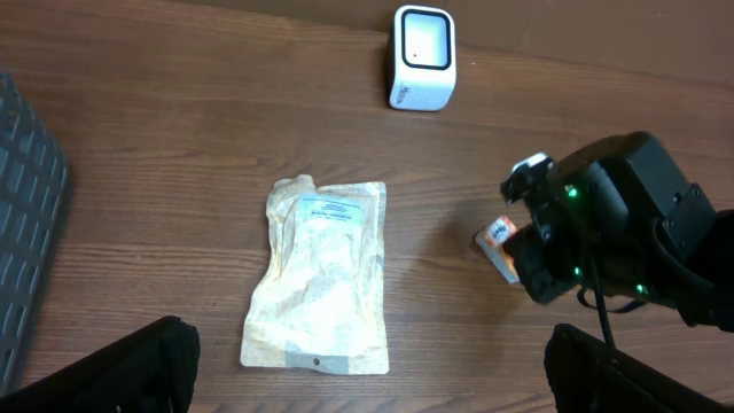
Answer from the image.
Q: Can you tell how far the spot at (435, 383) is from the camera?
A: 16.7in.
Q: Can you tell how far the spot at (627, 382) is from the camera?
A: 2.6in.
Q: Can you tell how far the spot at (591, 103) is from the camera?
A: 25.4in.
Q: Can you tell how far the spot at (670, 212) is from the camera?
A: 9.4in.
Q: Can you tell how far the spot at (615, 322) is from the camera?
A: 19.6in.
Q: Can you tell how far the spot at (380, 264) is from the camera?
A: 17.6in.
Q: Depth to the spot at (622, 114), please.
A: 25.6in.
Q: How far is it from the spot at (380, 264) over to the spot at (435, 383)?
A: 5.9in.
